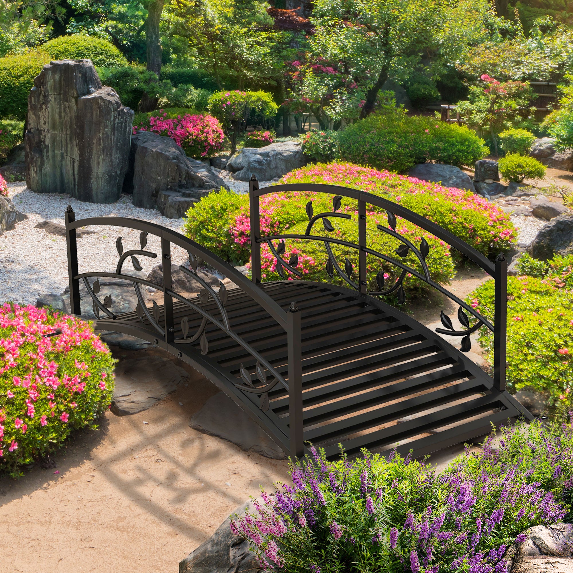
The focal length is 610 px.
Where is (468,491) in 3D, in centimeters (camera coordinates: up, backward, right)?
(-75, -221, 67)

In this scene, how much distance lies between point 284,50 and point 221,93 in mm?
4723

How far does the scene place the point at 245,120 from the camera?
16594mm

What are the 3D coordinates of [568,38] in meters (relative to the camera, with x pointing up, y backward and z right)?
(7.72, -18.84, 8.78)

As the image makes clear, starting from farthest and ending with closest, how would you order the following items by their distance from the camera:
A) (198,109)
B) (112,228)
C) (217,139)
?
(198,109)
(217,139)
(112,228)

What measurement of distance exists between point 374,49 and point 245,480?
13846 millimetres

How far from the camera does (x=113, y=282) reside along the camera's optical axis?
20.8 feet

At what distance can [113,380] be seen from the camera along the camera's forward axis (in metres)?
4.29

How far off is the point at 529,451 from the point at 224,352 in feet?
6.66

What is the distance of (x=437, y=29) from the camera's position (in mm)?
15250

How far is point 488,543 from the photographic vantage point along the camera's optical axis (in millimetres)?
2113

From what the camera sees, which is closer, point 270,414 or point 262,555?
point 262,555

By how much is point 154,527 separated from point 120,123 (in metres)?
8.42

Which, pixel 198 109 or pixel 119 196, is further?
pixel 198 109

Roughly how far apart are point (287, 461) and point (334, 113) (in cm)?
1317

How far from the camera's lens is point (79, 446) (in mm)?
3916

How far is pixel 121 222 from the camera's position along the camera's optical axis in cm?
409

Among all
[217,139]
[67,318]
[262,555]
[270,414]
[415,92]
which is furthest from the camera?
[415,92]

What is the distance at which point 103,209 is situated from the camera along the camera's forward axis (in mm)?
10266

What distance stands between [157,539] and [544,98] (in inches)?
825

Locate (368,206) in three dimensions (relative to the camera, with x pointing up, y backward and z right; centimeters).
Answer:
(109, -832, 113)

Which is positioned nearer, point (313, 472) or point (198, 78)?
point (313, 472)

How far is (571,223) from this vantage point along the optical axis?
6547 millimetres
